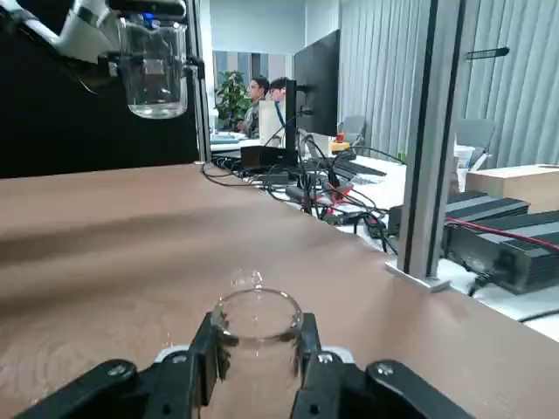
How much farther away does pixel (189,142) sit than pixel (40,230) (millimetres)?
733mm

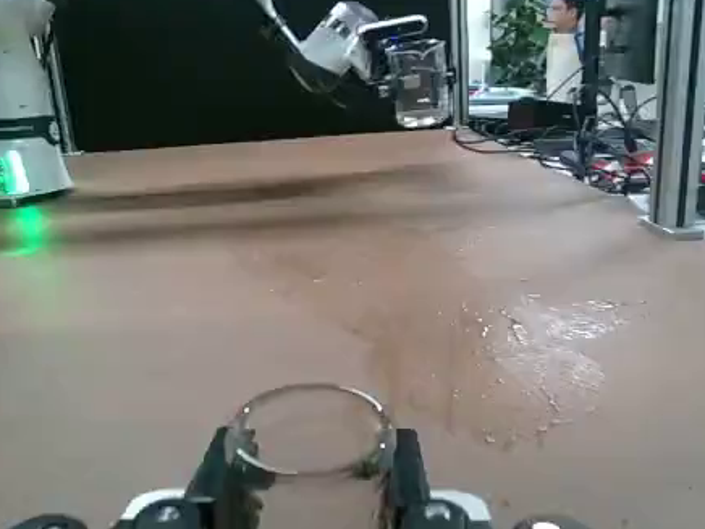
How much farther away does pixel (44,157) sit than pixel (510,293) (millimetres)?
564mm

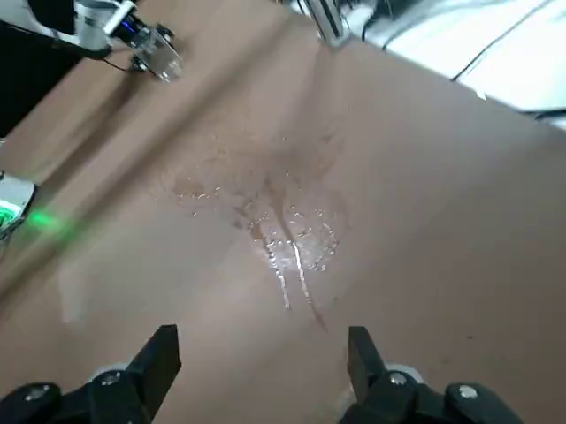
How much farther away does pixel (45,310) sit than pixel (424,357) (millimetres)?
401mm

